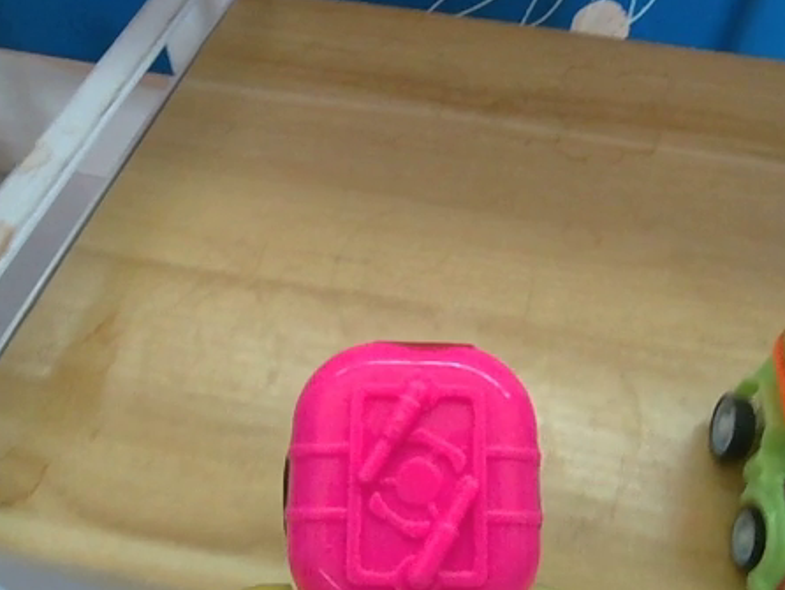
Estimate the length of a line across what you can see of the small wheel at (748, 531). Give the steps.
Actual span ≈ 1.1 cm
Opposite edges: (748, 506), (748, 571)
Span in pixels = 571 - 506 = 65 px
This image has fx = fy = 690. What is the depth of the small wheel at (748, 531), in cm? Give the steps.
Distance from the camera = focal length × actual span / span in pixels = 690 × 1.1 / 65 = 11.7 cm
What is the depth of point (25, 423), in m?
0.141
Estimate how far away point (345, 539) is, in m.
0.068
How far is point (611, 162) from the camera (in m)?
0.187
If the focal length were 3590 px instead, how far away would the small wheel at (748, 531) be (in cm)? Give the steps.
Distance from the camera = focal length × actual span / span in pixels = 3590 × 1.1 / 65 = 60.8 cm
